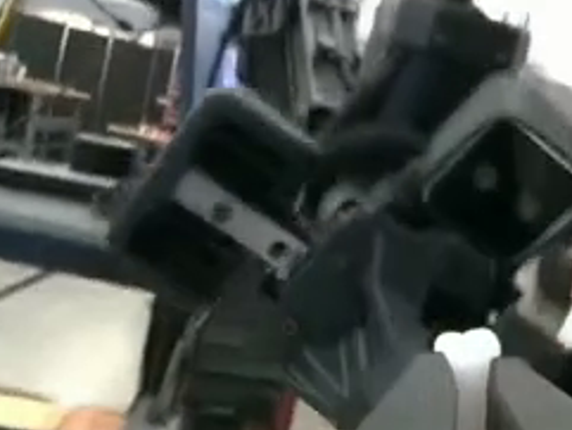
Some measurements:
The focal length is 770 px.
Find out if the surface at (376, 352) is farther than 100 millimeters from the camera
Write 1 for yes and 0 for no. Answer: 1
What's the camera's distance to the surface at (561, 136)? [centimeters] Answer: 24.0 centimeters
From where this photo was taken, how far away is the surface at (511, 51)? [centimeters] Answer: 29.9 centimeters
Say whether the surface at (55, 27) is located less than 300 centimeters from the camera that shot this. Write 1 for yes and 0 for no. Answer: 0
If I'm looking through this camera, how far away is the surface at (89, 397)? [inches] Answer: 114.6 inches
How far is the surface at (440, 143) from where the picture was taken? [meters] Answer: 0.253 meters
